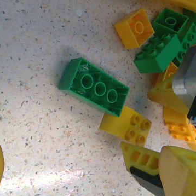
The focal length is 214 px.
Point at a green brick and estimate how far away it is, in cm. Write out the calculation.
Position in the image: (93, 87)
Endpoints: (64, 70), (125, 102)
Span in pixels = √((125 − 64)² + (102 − 70)²) = 69 px
Real span ≈ 6.8 cm
Distance = focal length × real span / span in pixels = 214 × 6.8 / 69 = 21.1 cm
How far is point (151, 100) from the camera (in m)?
0.27
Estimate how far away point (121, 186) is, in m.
0.24
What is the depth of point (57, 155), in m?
0.20
